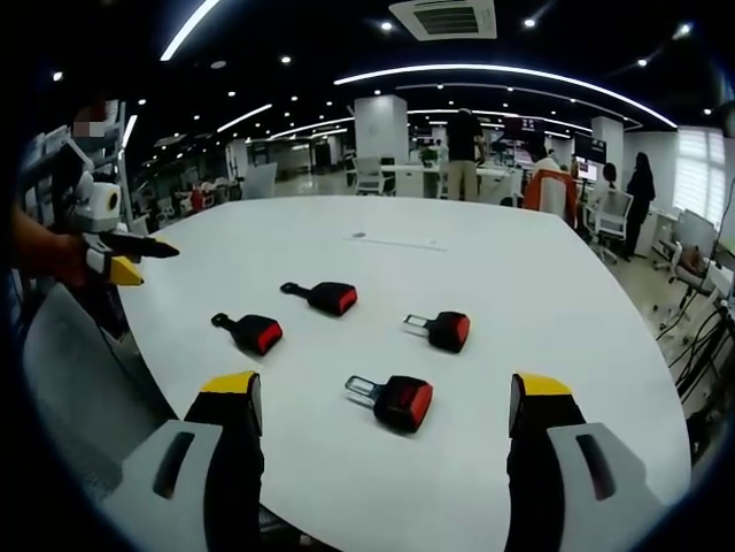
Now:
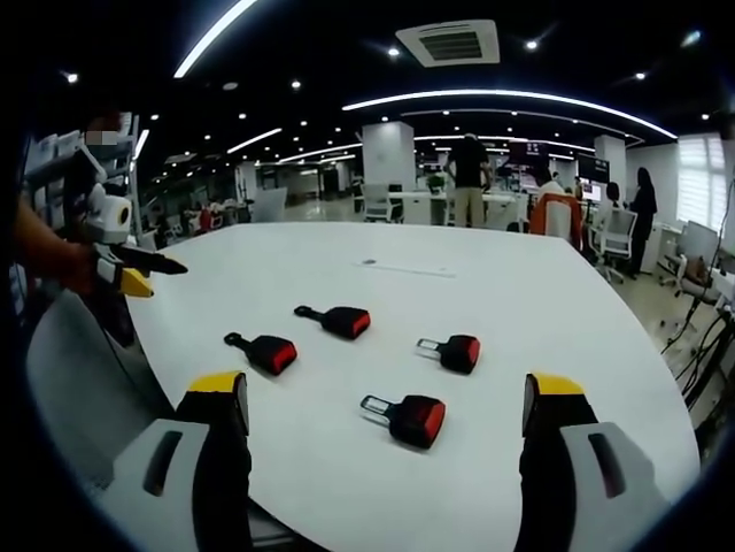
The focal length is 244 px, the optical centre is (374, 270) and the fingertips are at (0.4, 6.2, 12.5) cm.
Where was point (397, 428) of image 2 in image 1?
[382, 411]
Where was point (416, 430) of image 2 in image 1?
[401, 413]
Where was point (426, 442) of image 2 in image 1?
[412, 425]
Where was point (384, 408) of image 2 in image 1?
[369, 389]
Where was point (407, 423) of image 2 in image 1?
[392, 406]
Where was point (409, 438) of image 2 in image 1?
[394, 421]
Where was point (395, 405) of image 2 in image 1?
[380, 386]
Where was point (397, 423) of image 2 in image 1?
[382, 405]
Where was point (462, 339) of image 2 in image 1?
[451, 316]
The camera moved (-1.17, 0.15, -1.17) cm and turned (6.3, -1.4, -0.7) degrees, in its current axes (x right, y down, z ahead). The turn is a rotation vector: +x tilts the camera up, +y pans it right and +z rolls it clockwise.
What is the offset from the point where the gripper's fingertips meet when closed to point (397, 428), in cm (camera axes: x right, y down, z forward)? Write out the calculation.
Match in image 1: (382, 411)
Lens distortion: too large to triangulate
Depth ≈ 19.4 cm
Right of the camera ≈ 2.1 cm
Down from the camera ≈ 14.9 cm
From the fingertips = (right, down, depth) - fingertips = (2.1, 14.9, 19.4) - (0.4, 6.2, 12.5) = (1.7, 8.7, 6.9) cm
If I closed now, would that point be between the fingertips? no
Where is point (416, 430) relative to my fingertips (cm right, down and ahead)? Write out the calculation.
Match in image 1: (401, 413)
Lens distortion: too large to triangulate
Depth ≈ 18.5 cm
Right of the camera ≈ 3.8 cm
Down from the camera ≈ 14.5 cm
From the fingertips = (right, down, depth) - fingertips = (3.8, 14.5, 18.5) - (0.4, 6.2, 12.5) = (3.4, 8.3, 6.0) cm
If I closed now, would that point be between the fingertips? no
